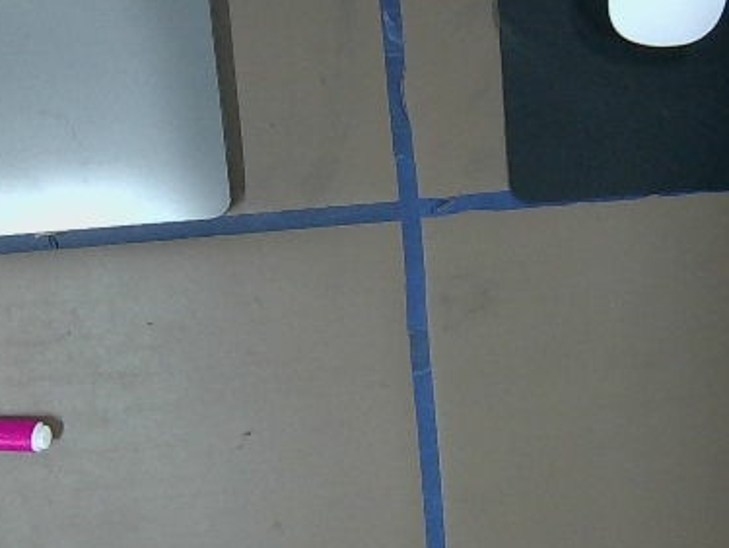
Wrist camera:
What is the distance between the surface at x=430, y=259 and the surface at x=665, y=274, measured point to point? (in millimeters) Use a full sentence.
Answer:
The Euclidean distance from the surface at x=430, y=259 to the surface at x=665, y=274 measures 121 millimeters.
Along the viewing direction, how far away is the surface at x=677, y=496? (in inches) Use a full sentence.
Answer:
Relative to the camera, the surface at x=677, y=496 sits at a depth of 18.6 inches.
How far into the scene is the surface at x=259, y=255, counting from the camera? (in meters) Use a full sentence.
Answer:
The surface at x=259, y=255 is at a depth of 0.464 meters.
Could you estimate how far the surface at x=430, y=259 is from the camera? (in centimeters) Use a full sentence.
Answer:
The surface at x=430, y=259 is at a depth of 46.1 centimeters.
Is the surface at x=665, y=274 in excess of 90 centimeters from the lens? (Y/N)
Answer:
N
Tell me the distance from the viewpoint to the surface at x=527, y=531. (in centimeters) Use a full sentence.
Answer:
The distance between the lens and the surface at x=527, y=531 is 47.8 centimeters.
